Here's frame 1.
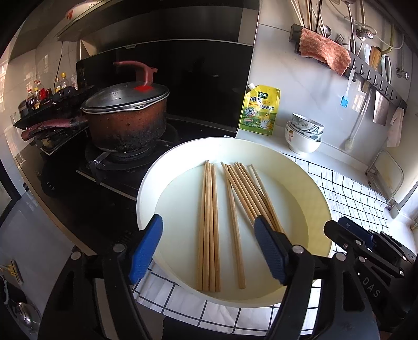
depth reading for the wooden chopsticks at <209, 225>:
22.2cm.
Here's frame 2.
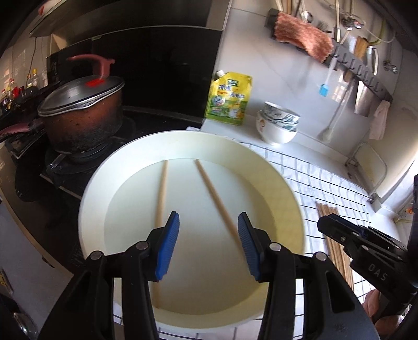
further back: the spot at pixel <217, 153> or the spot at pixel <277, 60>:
The spot at pixel <277, 60>.
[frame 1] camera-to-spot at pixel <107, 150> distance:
26.8cm.
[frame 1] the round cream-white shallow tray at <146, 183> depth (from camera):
20.3cm.
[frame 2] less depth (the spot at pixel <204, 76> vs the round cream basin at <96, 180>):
The round cream basin at <96, 180>.
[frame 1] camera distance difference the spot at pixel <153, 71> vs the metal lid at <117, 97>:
7.3cm.
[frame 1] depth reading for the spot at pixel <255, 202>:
26.6cm.
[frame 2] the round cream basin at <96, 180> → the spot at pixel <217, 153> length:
21.3cm.
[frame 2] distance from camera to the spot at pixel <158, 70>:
38.8cm.
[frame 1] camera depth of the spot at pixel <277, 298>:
10.6cm.
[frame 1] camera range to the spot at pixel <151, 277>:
17.2cm.
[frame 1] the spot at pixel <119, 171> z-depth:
30.7cm.
